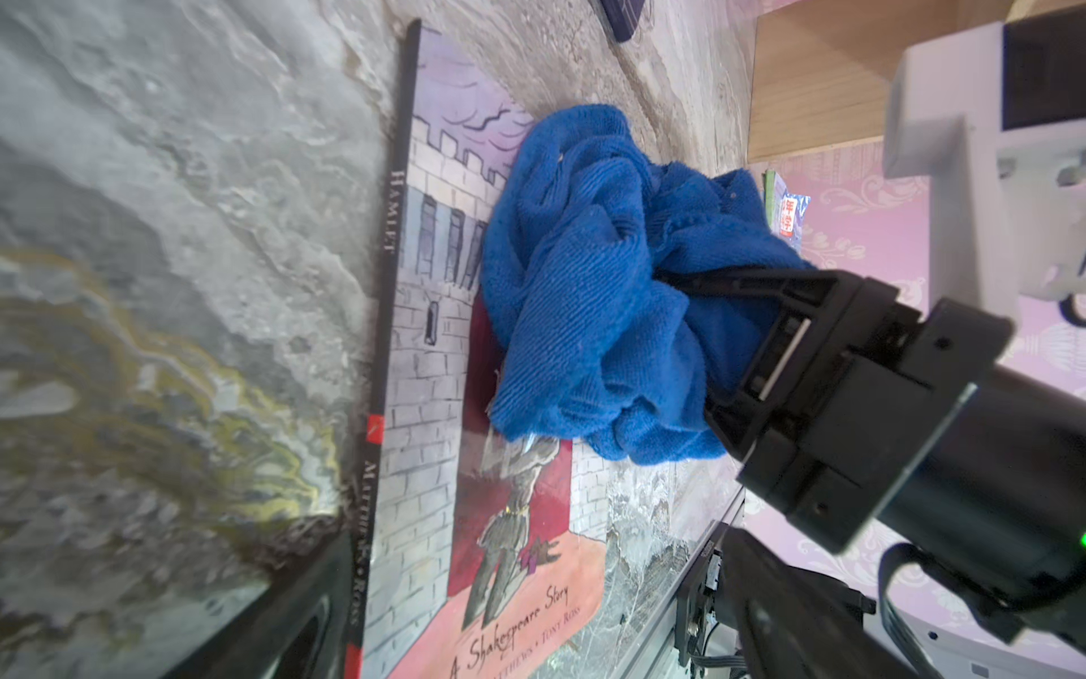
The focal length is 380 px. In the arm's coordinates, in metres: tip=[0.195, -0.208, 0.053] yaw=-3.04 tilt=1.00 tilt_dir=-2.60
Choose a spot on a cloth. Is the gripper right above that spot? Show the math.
Cloth: pixel (612, 345)
Where the gripper would land: (431, 498)
Offset right in the picture ≈ 0.042 m
Offset up in the picture ≈ 0.043 m
Picture right, in the arm's axes = (cos(yaw), sin(yaw)) = (cos(-3.04), sin(-3.04)) = (-0.995, -0.101)
Picture up, in the arm's axes = (-sin(yaw), cos(yaw)) = (0.101, -0.995)
Move = offset right × picture right + offset up × picture up = 0.042 × (-0.995, -0.101) + 0.043 × (0.101, -0.995) = (-0.037, -0.047) m
New position = tip + move = (0.195, -0.208) + (-0.037, -0.047) = (0.158, -0.255) m
Distance to move = √((-0.037)² + (-0.047)²) = 0.060 m
Lined up (within 0.02 m)? 0.060 ≥ 0.02, so no
